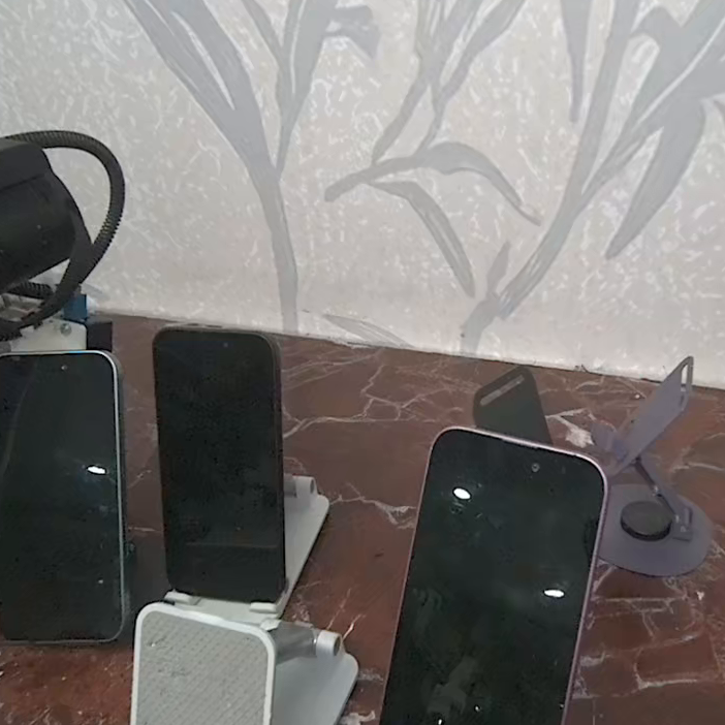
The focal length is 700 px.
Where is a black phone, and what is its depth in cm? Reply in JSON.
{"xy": [513, 500], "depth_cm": 26.1}
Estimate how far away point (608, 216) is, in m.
0.62
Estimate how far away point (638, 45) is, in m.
0.55
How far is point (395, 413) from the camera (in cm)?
59.0
